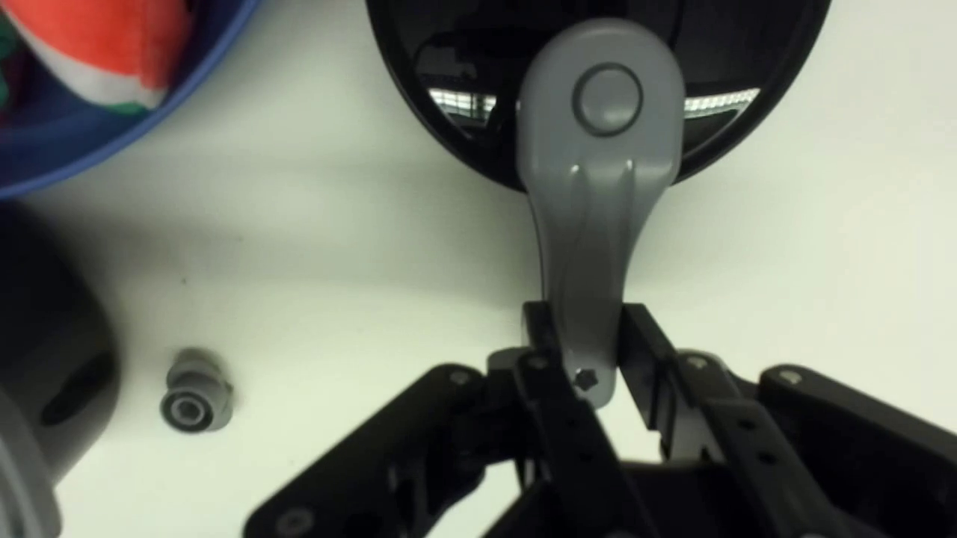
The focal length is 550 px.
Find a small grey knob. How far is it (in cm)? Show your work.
Pixel: (196, 392)
Endpoints: (191, 433), (207, 353)
Apparent size = √((207 - 191)² + (433 - 353)²) = 82 px
Real size ≈ 2.8 cm
Distance from the camera = focal length × real size / apparent size = 550 × 2.8 / 82 = 18.8 cm
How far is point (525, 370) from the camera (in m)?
0.125
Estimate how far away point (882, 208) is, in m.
0.192
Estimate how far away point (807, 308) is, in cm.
20.6
